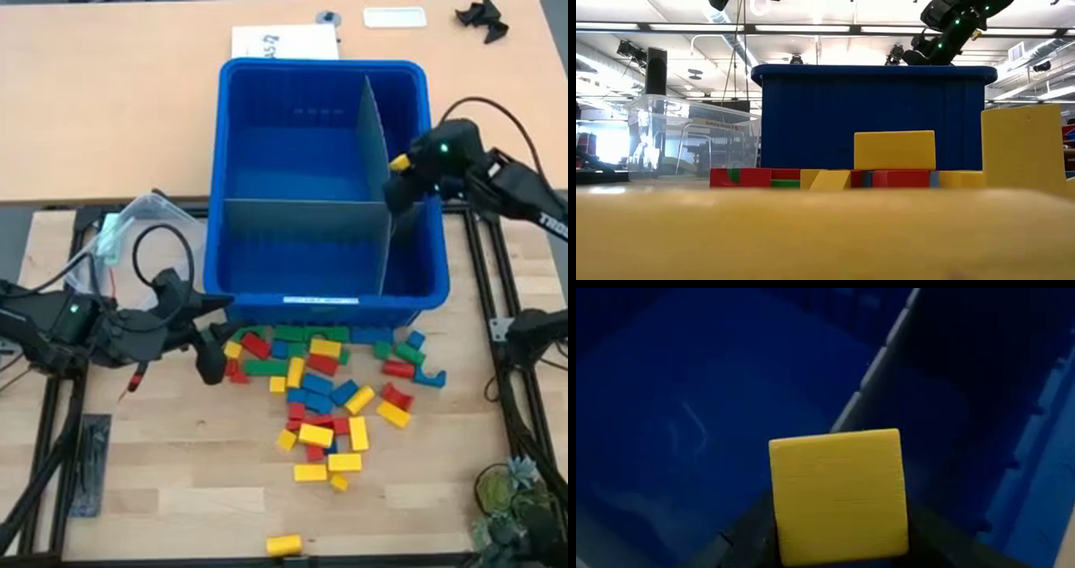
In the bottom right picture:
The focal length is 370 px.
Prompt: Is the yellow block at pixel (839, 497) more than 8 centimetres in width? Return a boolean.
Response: False

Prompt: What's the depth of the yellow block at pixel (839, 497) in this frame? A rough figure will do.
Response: 9 centimetres.

